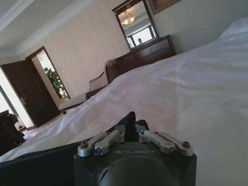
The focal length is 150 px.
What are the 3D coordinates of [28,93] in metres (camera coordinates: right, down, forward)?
(-2.804, -0.037, 4.512)

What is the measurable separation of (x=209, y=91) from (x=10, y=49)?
18.632ft

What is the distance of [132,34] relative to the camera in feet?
11.109

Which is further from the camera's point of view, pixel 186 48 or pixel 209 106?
pixel 186 48

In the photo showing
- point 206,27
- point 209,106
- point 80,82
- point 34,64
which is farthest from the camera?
point 34,64

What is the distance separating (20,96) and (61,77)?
1.241m

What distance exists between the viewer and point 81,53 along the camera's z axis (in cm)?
402.8

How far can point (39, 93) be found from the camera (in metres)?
4.787

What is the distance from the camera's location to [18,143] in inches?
116.97

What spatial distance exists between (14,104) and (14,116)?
164.9 cm

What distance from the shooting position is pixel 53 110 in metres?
5.003

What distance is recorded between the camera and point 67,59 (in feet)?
13.911

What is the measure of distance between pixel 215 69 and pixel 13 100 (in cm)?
529.9

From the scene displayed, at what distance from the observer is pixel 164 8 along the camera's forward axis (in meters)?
3.040

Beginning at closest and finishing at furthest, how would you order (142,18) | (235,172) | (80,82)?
1. (235,172)
2. (142,18)
3. (80,82)

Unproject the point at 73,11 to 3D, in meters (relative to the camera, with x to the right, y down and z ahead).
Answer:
(-1.184, -2.036, 3.688)

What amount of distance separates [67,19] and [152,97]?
412.9 centimetres

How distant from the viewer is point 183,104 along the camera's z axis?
1.248 feet

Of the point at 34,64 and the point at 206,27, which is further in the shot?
the point at 34,64

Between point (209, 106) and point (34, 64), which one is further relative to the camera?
point (34, 64)

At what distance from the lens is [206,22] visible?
288.1 cm

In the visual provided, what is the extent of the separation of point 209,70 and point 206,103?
226 mm

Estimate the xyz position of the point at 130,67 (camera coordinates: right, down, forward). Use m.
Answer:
(0.173, -0.563, 3.193)
